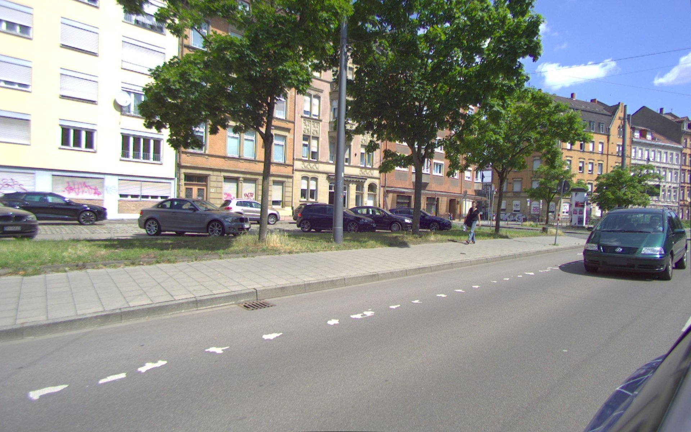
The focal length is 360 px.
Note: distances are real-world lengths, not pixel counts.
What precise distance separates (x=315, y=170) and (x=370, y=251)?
21.5m

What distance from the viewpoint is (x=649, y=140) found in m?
64.3

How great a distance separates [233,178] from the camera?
89.5ft

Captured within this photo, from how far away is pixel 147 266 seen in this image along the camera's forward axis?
288 inches

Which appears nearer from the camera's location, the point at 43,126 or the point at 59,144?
the point at 43,126

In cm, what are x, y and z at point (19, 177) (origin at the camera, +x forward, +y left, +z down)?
(1908, 1718, -177)

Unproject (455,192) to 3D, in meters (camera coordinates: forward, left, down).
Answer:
(45.19, -14.54, -2.40)

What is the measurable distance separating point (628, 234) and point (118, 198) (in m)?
24.8

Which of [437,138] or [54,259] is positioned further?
[437,138]

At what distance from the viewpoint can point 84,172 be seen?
2093 centimetres

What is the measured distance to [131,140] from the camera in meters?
26.8

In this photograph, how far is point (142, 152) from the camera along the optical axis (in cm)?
2726

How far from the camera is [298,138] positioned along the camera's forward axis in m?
30.7

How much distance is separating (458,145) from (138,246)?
13432mm

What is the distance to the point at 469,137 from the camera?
1785cm

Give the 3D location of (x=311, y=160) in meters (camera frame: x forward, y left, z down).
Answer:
(31.44, 2.59, -4.40)

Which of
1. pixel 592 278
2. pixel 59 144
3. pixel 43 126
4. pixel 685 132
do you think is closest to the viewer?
pixel 592 278

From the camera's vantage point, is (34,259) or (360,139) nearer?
(34,259)

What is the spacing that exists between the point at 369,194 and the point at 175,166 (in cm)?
1857

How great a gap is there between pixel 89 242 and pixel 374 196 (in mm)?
28831

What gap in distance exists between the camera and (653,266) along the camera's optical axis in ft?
27.4

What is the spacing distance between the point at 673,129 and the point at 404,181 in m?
67.1

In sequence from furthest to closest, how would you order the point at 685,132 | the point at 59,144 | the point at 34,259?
the point at 685,132 > the point at 59,144 > the point at 34,259
